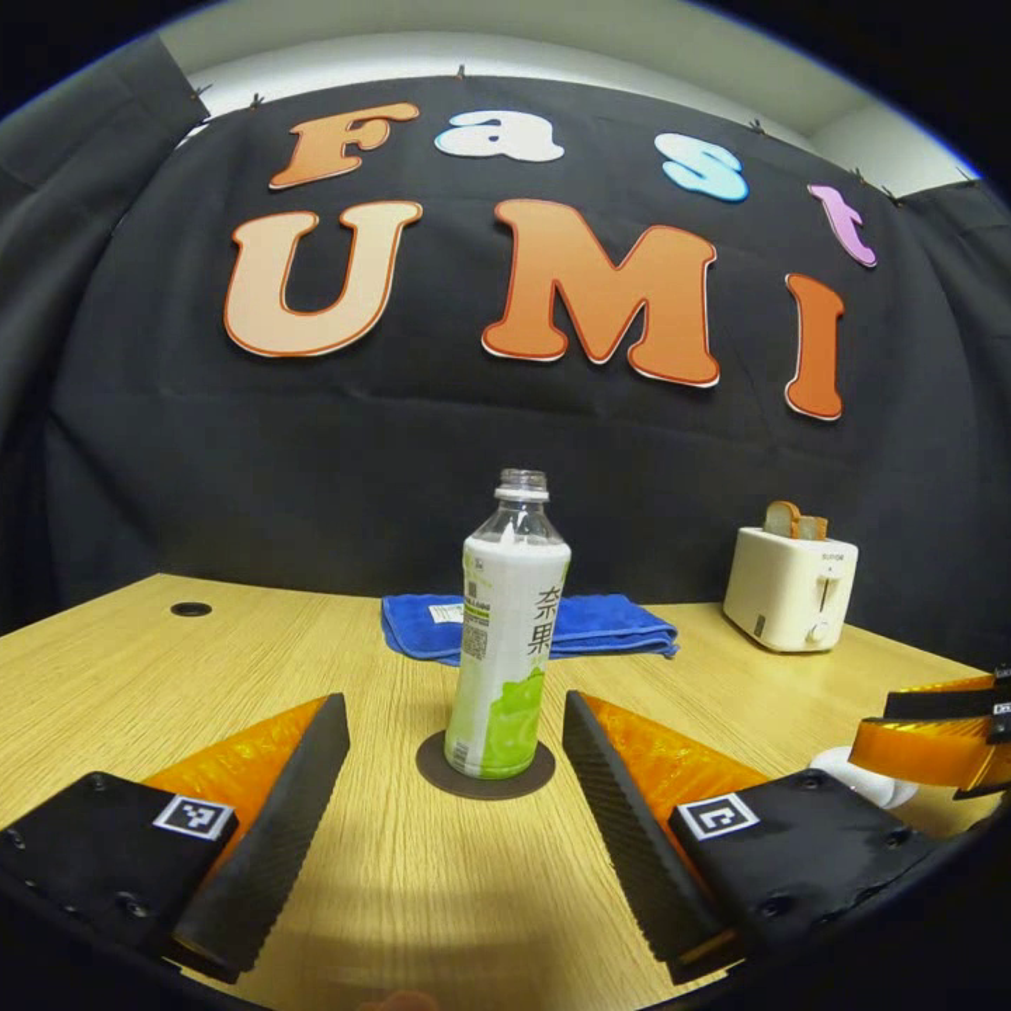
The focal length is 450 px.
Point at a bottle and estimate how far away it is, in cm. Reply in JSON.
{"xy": [510, 632], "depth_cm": 22.1}
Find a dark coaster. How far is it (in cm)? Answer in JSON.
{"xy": [489, 787], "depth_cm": 22.5}
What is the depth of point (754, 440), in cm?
61.3
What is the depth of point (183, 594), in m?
0.54
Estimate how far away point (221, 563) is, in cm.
62.7
